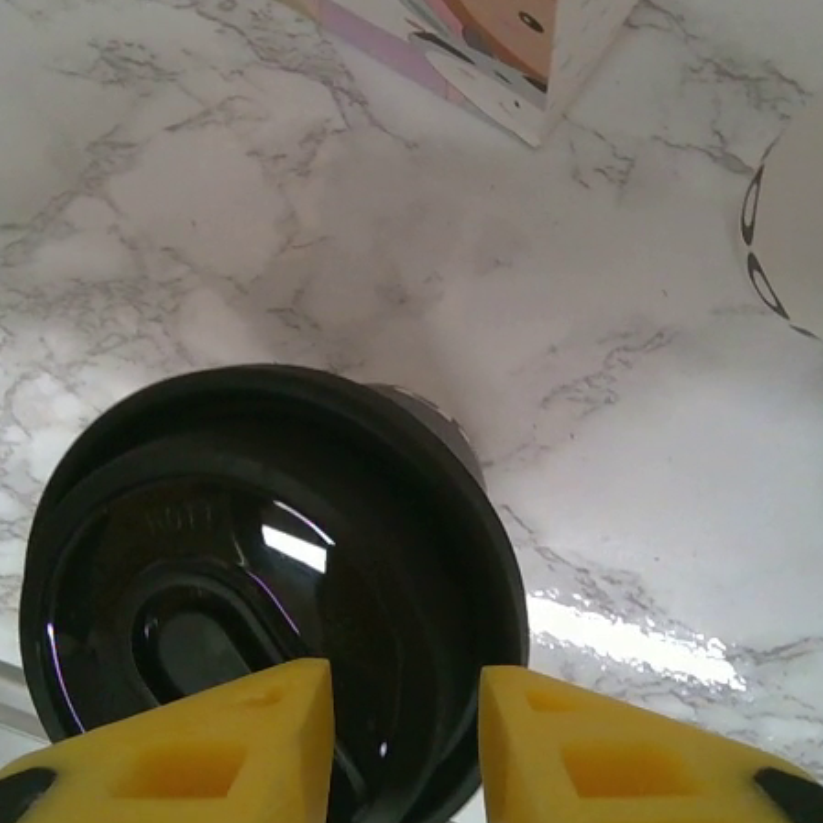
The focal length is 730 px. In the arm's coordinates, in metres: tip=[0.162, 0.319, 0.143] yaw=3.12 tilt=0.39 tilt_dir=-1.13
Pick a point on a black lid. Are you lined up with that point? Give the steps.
Black lid: pixel (257, 561)
Where the gripper would land: (417, 666)
Gap right in the picture ≈ -0.023 m
Gap up in the picture ≈ 0.014 m
Picture right, in the arm's axes = (cos(yaw), sin(yaw)) = (cos(3.12), sin(3.12)) = (-1.000, 0.022)
Picture up, in the arm's axes = (-sin(yaw), cos(yaw)) = (-0.022, -1.000)
Move = gap right × picture right + gap up × picture up = -0.023 × (-1.000, 0.022) + 0.014 × (-0.022, -1.000) = (0.023, -0.015) m
New position = tip + move = (0.162, 0.319) + (0.023, -0.015) = (0.185, 0.304) m
Distance to move = √(0.023² + (-0.015)²) = 0.027 m
Lined up (within 0.02 m)? 0.027 ≥ 0.02, so no
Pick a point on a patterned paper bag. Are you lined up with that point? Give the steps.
Patterned paper bag: pixel (495, 21)
Where the gripper would land: (417, 666)
Gap right in the picture ≈ 0.007 m
Gap up in the picture ≈ 0.105 m
Picture right, in the arm's axes = (cos(yaw), sin(yaw)) = (cos(3.12), sin(3.12)) = (-1.000, 0.022)
Picture up, in the arm's axes = (-sin(yaw), cos(yaw)) = (-0.022, -1.000)
Move = gap right × picture right + gap up × picture up = 0.007 × (-1.000, 0.022) + 0.105 × (-0.022, -1.000) = (-0.009, -0.105) m
New position = tip + move = (0.162, 0.319) + (-0.009, -0.105) = (0.153, 0.214) m
Distance to move = √((-0.009)² + (-0.105)²) = 0.105 m
Lined up (within 0.02 m)? 0.105 ≥ 0.02, so no
